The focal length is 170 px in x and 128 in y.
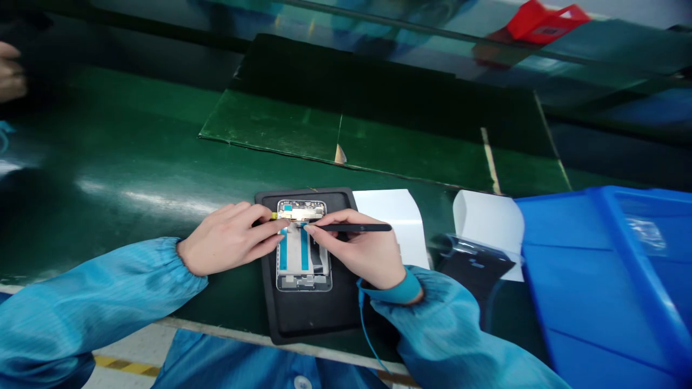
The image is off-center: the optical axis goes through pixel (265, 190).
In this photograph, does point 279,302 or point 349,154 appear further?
point 349,154

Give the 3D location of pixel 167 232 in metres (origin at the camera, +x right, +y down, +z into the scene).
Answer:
(-0.146, 0.083, 0.254)

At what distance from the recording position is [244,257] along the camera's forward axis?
0.640ft

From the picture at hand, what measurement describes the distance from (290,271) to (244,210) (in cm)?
13.5

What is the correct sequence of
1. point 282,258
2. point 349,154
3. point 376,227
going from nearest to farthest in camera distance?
point 376,227, point 282,258, point 349,154

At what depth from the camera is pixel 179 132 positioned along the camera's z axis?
12.34 inches

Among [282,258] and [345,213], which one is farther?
[282,258]

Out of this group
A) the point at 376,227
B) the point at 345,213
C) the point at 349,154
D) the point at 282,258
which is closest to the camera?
the point at 376,227

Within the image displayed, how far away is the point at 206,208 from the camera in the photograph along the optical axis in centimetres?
27.1

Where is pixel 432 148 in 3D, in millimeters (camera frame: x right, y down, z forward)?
(324, -107, 331)

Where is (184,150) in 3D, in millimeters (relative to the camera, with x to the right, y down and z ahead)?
(-143, -92, 301)

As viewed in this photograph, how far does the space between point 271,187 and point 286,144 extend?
107 millimetres

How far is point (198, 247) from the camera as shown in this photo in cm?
18.8

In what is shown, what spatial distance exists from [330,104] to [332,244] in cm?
35.2

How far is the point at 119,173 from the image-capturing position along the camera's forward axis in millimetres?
280

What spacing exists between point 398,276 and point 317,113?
360 millimetres

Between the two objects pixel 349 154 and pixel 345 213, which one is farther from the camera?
pixel 349 154

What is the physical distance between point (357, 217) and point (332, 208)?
69mm

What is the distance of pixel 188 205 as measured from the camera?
269 millimetres

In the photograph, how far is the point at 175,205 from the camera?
26.8cm

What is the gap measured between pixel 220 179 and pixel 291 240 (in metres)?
0.171

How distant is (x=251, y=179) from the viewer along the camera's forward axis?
0.958ft

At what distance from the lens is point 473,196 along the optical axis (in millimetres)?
295
